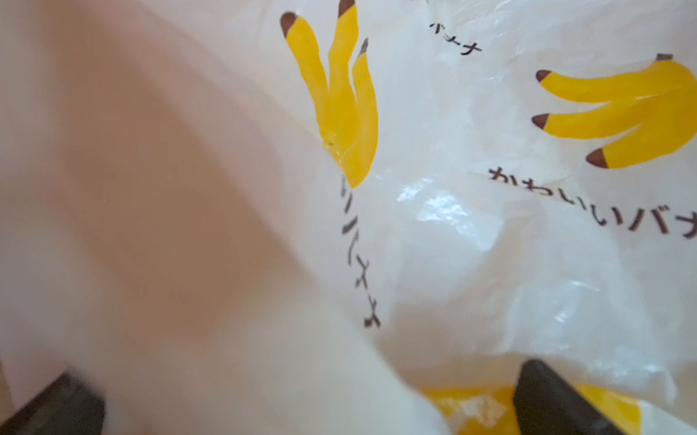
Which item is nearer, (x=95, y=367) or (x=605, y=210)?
(x=95, y=367)

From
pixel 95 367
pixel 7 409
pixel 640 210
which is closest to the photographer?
pixel 95 367

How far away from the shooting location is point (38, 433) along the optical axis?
0.249 ft

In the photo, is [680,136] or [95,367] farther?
[680,136]

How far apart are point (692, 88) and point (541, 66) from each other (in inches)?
2.22

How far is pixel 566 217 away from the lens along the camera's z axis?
159 millimetres

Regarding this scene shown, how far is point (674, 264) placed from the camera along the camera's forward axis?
15.6 cm

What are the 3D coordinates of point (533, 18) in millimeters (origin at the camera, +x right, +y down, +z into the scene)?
(89, -90, 199)

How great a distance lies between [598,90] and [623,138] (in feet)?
0.07

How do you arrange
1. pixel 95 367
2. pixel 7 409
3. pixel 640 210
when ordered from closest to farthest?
pixel 95 367 → pixel 7 409 → pixel 640 210

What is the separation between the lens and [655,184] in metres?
0.17

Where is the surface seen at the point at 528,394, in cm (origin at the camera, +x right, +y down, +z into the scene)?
(3.8, 3.5, 10.2)

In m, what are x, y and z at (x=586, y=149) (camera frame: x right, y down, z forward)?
(0.095, -0.027, 0.177)

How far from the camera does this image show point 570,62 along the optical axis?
0.629 ft

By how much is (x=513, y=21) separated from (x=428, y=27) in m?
0.04

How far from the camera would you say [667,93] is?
0.594 feet

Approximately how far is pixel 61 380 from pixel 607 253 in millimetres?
162

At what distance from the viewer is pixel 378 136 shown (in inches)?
6.11

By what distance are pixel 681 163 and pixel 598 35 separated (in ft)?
0.21

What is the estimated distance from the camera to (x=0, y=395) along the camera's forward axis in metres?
0.14

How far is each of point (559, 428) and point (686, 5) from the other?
0.19 meters

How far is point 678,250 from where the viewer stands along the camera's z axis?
15.8cm
